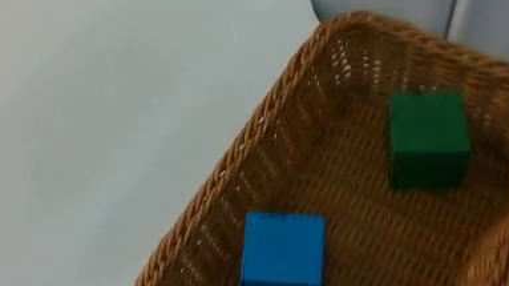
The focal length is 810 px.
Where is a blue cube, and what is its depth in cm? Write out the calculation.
Location: (283, 244)
Edge pixels: (242, 262), (322, 266)
Size in the image = sqrt((322 - 242)^2 + (266 - 262)^2) = 80 px
True size: about 4.9 cm
Depth = focal length * true size / size in the image = 810 * 4.9 / 80 = 49.6 cm
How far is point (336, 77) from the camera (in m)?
0.602
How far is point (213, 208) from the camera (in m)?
0.525
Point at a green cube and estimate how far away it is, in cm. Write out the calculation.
Location: (428, 128)
Edge pixels: (429, 93), (429, 188)
Size in the image = 188 - 93 = 95 px
True size: about 6.5 cm
Depth = focal length * true size / size in the image = 810 * 6.5 / 95 = 55.4 cm
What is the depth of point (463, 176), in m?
0.553
